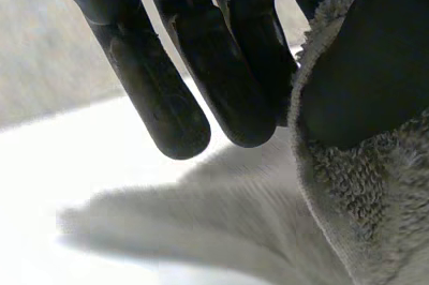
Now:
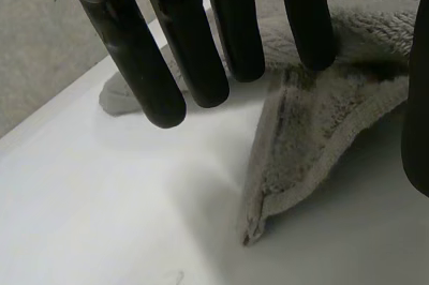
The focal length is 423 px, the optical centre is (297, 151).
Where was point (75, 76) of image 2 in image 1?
[34, 118]
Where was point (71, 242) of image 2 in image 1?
out of view
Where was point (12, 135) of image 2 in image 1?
out of view
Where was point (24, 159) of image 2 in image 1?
out of view
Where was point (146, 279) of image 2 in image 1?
out of view
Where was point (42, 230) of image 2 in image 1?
out of view
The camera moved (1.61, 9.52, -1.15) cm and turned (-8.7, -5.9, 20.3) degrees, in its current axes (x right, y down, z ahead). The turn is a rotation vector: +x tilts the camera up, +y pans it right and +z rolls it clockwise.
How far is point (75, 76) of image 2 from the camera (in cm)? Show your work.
Same point in image 1: (34, 118)
Lens distortion: small
With the camera's turn undone = (34, 118) rotated by (8.7, 5.9, -20.3) degrees = (82, 140)
Disparity in y = 140 − 76 = 64 px
Pixels from centre = 140 − 151 = -11 px
Depth = (focal length × move down − pixels from centre × move ahead) / disparity = (423 × 9.52 − (-11) × (-1.15)) / 64 = (4026.96 − 12.65) / 64 = 4014.31 / 64 = 62.7 cm
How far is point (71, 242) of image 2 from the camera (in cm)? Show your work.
Same point in image 1: out of view, so can't triangulate
Depth ≈ 22.1 cm
